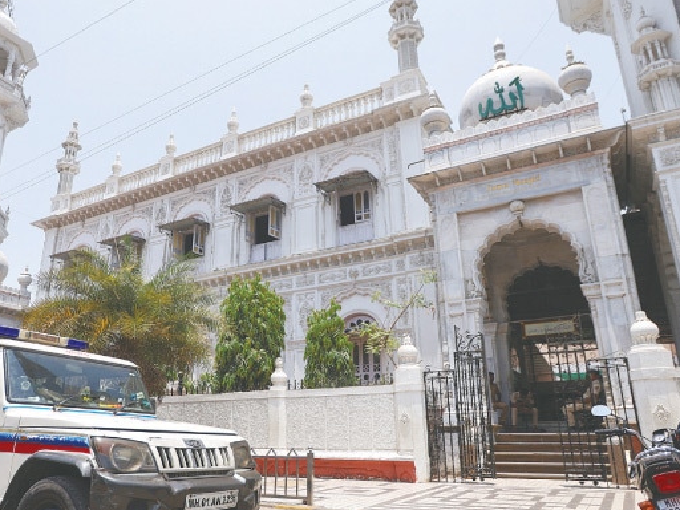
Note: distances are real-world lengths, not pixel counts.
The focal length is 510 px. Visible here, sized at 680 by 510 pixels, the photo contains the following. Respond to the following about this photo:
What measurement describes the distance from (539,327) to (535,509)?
28.6 feet

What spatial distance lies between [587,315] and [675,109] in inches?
225

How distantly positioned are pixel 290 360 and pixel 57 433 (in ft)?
39.5

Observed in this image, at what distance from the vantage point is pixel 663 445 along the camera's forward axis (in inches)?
141

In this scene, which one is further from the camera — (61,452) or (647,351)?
(647,351)

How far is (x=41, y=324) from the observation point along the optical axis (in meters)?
10.2

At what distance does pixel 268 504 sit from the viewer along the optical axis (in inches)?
269

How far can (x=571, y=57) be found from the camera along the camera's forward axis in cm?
1408

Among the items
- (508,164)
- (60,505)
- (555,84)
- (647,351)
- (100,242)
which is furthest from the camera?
(100,242)

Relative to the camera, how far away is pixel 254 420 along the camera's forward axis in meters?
10.3

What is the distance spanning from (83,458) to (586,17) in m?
18.5

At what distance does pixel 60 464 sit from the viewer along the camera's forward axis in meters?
3.31

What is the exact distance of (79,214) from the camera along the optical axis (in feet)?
69.1

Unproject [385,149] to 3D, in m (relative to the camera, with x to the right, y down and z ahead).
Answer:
(1.38, -3.30, 16.31)

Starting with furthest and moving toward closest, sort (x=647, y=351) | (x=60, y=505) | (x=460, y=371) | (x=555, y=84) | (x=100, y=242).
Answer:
(x=100, y=242) > (x=555, y=84) > (x=460, y=371) > (x=647, y=351) > (x=60, y=505)

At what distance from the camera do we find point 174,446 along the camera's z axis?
3.50m

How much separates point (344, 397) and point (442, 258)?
4529 millimetres

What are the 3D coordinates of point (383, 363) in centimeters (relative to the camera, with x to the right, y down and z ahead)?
(120, 312, 1465)

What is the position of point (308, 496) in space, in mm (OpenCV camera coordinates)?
(-427, 3228, 6641)

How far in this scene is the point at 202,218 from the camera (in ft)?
61.1

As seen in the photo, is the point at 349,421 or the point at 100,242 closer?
the point at 349,421

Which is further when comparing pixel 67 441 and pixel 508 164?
pixel 508 164

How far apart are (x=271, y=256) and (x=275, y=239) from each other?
2.23ft
